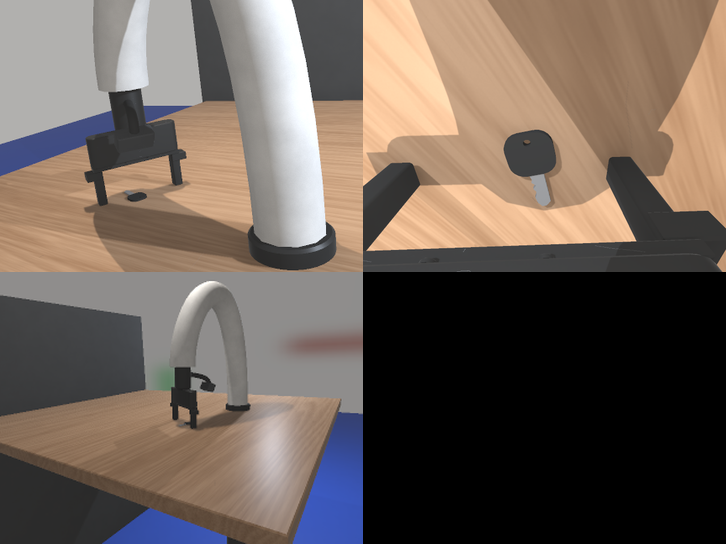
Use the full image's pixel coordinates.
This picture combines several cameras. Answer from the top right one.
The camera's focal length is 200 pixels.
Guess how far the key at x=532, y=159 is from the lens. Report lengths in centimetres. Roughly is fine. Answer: ~11 cm.
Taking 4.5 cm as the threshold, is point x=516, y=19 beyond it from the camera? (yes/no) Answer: Yes.
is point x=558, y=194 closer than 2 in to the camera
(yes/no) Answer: No.
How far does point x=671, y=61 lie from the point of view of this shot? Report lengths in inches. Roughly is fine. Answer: ~4 in.
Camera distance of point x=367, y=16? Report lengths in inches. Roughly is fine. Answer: ~3 in.
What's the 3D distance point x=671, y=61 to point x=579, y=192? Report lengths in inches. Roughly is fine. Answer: ~3 in.
